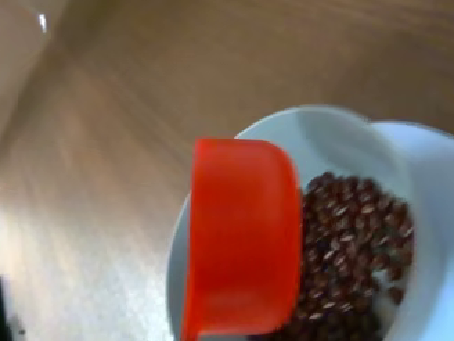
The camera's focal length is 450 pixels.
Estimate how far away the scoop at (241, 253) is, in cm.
10.7
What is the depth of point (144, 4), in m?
0.562
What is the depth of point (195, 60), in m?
0.427
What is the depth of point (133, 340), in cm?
36.7
